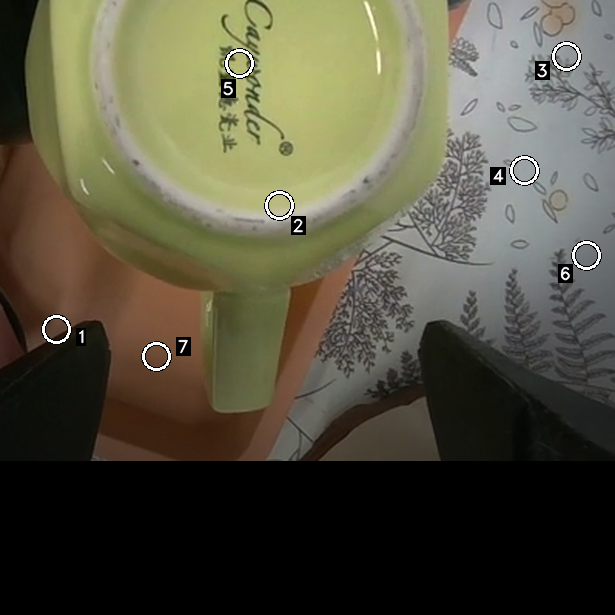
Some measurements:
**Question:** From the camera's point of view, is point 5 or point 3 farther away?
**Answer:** point 3

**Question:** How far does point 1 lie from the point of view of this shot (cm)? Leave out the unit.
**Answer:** 20.4

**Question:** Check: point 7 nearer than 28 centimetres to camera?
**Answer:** yes

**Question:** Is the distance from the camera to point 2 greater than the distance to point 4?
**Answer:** no

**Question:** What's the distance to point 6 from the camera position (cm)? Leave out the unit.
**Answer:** 25.8

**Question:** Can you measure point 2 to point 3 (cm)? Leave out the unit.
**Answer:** 18.5

